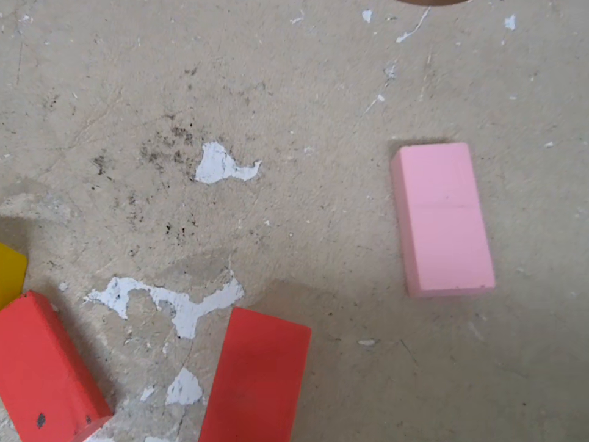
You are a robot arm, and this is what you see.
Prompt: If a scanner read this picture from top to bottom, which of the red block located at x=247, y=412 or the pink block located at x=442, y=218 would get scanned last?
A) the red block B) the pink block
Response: A) the red block

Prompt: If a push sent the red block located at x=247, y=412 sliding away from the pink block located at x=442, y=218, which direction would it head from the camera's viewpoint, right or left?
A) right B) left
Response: B) left

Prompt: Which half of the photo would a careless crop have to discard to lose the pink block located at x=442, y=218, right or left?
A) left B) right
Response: B) right

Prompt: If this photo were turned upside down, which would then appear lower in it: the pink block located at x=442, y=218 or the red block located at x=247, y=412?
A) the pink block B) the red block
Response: A) the pink block

